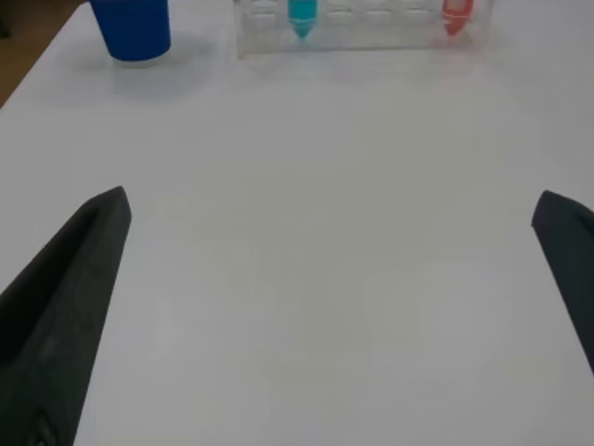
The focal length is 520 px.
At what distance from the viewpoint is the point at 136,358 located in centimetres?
25.9

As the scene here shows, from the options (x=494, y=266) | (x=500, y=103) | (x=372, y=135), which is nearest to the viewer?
(x=494, y=266)

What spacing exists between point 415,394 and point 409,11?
0.399 meters

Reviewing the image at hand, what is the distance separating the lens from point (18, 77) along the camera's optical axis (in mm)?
1997

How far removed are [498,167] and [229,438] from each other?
0.262m

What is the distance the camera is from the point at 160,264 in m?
0.304

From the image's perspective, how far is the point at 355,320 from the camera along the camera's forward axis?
0.274 metres

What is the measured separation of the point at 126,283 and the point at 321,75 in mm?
268

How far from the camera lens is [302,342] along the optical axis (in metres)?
0.265

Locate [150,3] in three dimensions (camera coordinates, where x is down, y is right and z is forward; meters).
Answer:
(-0.189, -0.126, 0.444)

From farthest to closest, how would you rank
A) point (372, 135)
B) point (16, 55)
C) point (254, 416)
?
1. point (16, 55)
2. point (372, 135)
3. point (254, 416)

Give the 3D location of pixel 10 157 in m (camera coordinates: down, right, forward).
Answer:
(-0.049, -0.215, 0.382)

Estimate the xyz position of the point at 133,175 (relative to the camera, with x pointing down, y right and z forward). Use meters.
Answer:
(-0.034, -0.116, 0.365)

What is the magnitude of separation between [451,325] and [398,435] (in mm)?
69

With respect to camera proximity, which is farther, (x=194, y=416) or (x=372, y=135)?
(x=372, y=135)

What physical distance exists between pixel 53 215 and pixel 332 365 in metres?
0.210

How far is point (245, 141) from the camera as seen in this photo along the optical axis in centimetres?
39.4

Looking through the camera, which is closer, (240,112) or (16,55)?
(240,112)

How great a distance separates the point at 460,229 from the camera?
322 mm

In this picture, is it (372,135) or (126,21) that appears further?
(126,21)

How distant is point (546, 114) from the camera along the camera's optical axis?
417mm

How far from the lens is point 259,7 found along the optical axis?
0.512 metres

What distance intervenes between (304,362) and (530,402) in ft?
0.354
